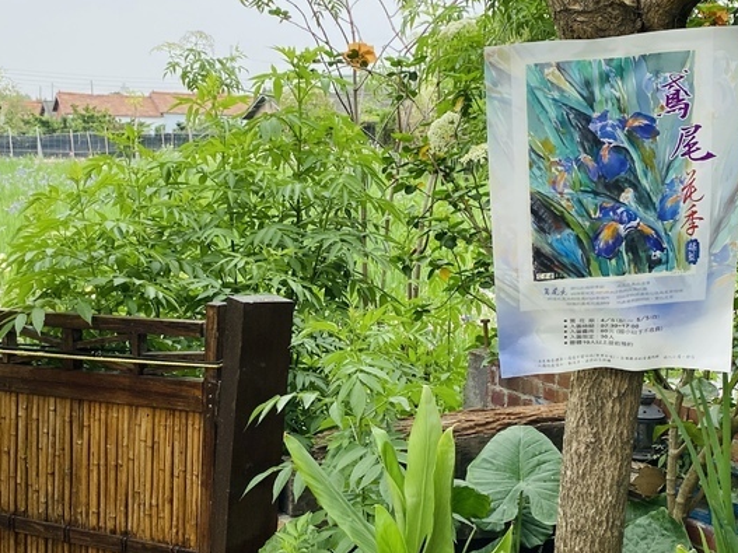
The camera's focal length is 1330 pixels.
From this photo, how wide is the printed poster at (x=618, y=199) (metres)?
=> About 0.52 m.
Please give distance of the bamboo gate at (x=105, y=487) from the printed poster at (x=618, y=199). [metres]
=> About 1.44 m.
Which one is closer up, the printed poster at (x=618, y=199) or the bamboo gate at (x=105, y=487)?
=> The printed poster.
